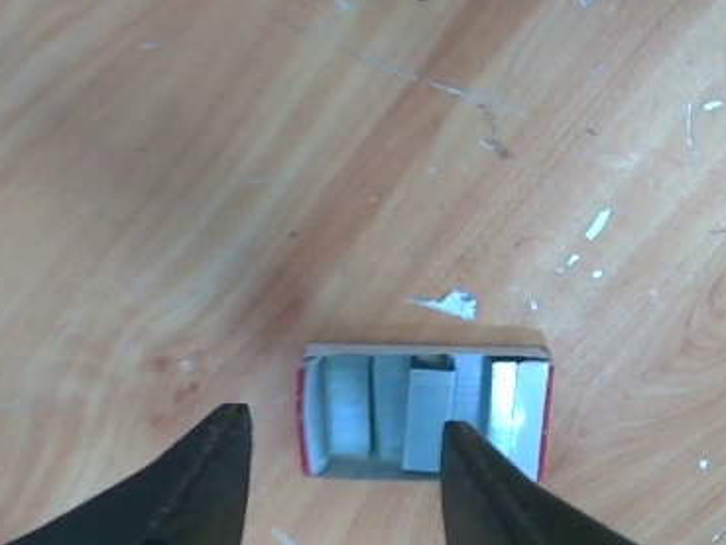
Between point <713, 18> and point <209, 353>, the object deeper in the scene is point <209, 353>.
Out of point <384, 538> and point <10, 101>, closest to the camera is point <10, 101>.
Point <302, 87> appears at a camera distance of 0.194 m.
